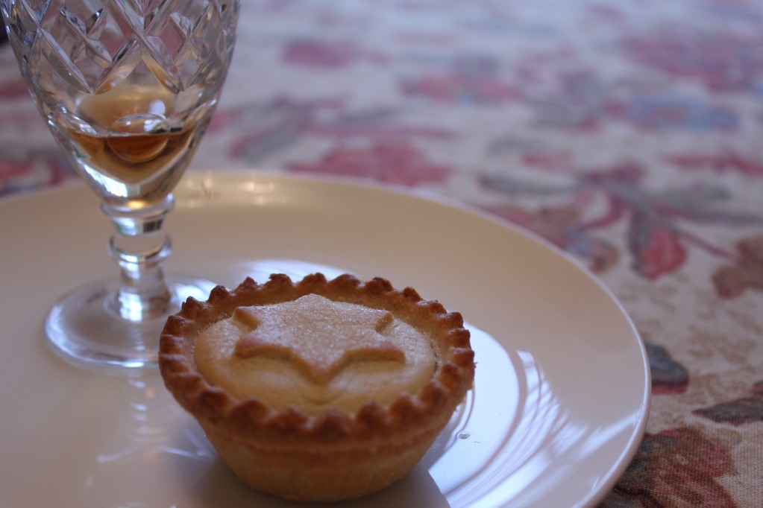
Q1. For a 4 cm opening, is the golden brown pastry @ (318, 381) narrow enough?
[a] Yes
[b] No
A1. [b] No

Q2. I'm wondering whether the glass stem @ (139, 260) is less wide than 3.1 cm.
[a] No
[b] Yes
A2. [b] Yes

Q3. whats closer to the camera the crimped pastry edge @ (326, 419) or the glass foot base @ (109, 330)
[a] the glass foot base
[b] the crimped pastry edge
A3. [b] the crimped pastry edge

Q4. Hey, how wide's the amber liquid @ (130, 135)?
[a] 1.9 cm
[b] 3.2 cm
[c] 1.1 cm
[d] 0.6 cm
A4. [b] 3.2 cm

